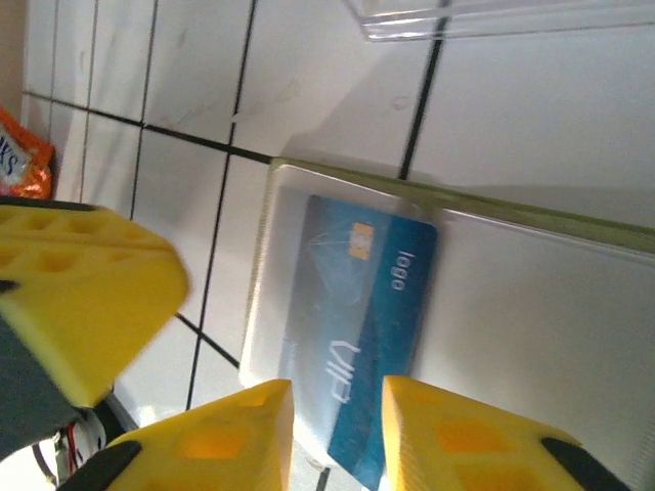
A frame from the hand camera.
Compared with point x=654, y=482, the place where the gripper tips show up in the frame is higher.
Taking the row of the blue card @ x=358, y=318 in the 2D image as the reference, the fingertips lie below it.
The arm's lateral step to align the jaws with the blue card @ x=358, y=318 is 0.8 centimetres right.
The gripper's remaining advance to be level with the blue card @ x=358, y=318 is 4.0 centimetres.
